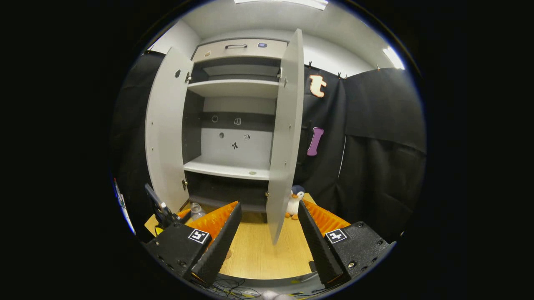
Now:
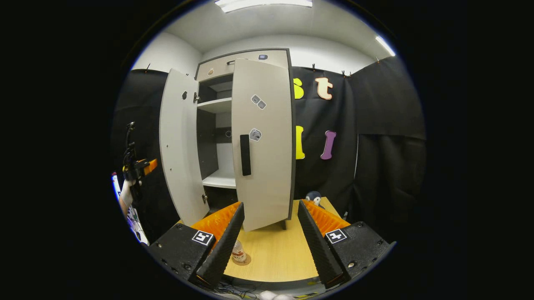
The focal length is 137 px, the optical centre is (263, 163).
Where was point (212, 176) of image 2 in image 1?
[195, 161]
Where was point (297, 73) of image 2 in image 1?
hidden
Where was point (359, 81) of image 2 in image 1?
[354, 85]
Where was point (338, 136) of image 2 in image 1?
[326, 134]
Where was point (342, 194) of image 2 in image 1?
[324, 191]
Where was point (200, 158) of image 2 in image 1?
[183, 141]
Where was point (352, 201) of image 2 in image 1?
[335, 199]
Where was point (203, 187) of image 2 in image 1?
[184, 172]
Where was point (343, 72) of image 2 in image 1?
[339, 74]
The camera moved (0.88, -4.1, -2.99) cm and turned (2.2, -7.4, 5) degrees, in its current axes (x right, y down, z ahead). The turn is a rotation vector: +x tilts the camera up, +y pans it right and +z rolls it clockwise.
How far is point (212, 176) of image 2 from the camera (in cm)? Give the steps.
In image 1: (195, 161)
Lens distortion: too large to triangulate
Depth: about 85.1 cm
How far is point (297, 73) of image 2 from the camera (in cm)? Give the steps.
In image 1: hidden, so can't triangulate
Depth: about 101.9 cm
